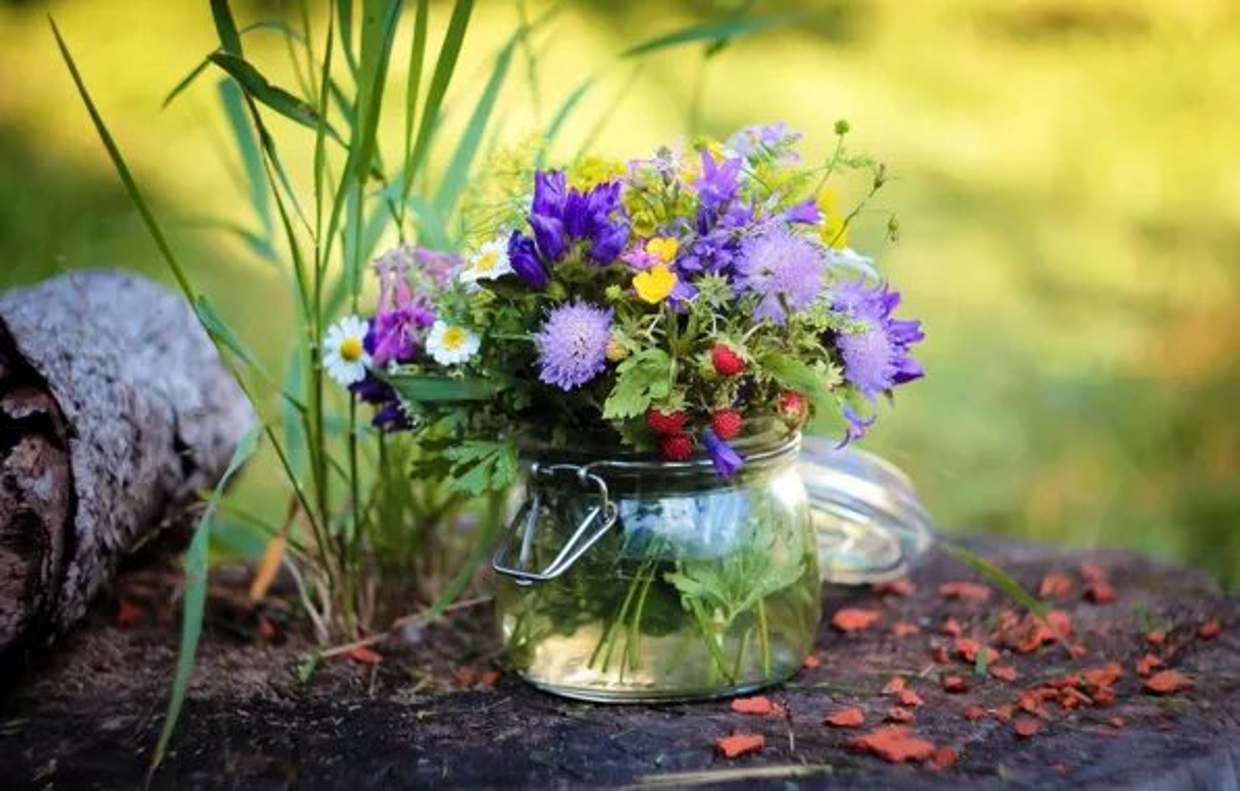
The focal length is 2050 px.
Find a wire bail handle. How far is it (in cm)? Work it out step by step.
Pixel: (531, 525)
Opposite edges: (506, 575), (604, 463)
Span in the image = √((604 − 506)² + (575 − 463)²) = 149 px
True span ≈ 4.6 cm
Distance = focal length × true span / span in the image = 2050 × 4.6 / 149 = 63.3 cm
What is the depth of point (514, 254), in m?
0.603
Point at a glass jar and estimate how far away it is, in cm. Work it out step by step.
Pixel: (660, 573)
Opposite edges: (498, 585), (814, 556)
Span in the image = √((814 − 498)² + (585 − 556)²) = 317 px
True span ≈ 9.9 cm
Distance = focal length × true span / span in the image = 2050 × 9.9 / 317 = 64.0 cm
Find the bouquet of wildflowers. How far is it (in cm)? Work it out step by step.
Pixel: (633, 309)
Opposite edges: (325, 359), (874, 275)
Span in the image = √((874 − 325)² + (359 − 275)²) = 555 px
True span ≈ 16.8 cm
Distance = focal length × true span / span in the image = 2050 × 16.8 / 555 = 62.1 cm
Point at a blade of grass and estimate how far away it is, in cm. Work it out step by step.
Pixel: (196, 598)
Opposite edges: (155, 769), (246, 431)
Span in the image = √((246 − 155)² + (769 − 431)²) = 350 px
True span ≈ 10.1 cm
Distance = focal length × true span / span in the image = 2050 × 10.1 / 350 = 59.2 cm
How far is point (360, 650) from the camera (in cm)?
71.0
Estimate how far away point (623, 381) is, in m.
0.596
